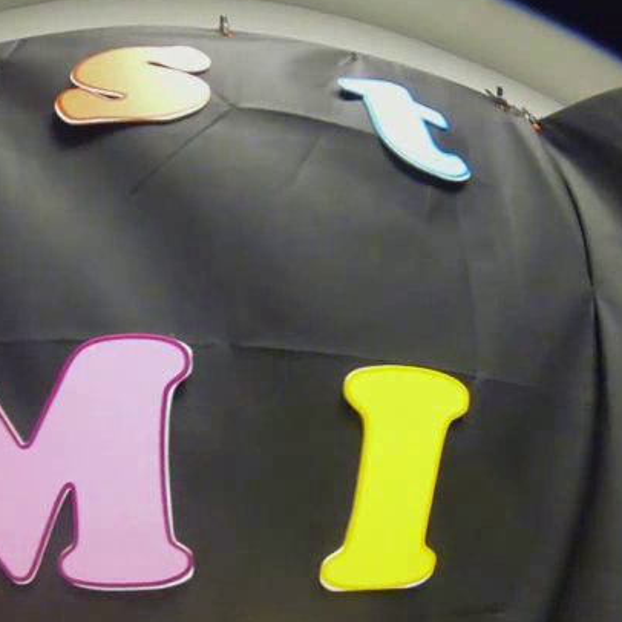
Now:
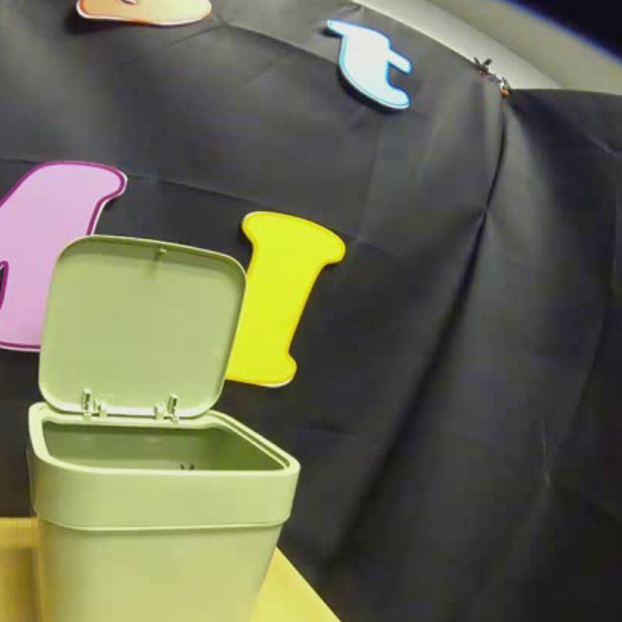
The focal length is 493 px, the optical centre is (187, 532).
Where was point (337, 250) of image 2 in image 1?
[460, 398]
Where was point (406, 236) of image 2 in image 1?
[528, 355]
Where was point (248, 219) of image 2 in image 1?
[350, 382]
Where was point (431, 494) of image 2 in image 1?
out of view
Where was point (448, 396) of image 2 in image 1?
[604, 543]
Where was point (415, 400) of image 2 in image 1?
[570, 554]
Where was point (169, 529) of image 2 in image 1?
out of view
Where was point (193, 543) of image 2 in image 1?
out of view
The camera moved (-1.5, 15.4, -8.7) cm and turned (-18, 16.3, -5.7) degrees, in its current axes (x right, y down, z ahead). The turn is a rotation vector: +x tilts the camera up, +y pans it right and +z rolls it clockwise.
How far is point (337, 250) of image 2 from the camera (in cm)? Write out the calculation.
Match in image 1: (460, 398)
Lens distortion: too large to triangulate
Depth ≈ 58.7 cm
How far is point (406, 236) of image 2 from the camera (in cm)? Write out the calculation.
Match in image 1: (528, 355)
Lens distortion: too large to triangulate
Depth ≈ 59.1 cm
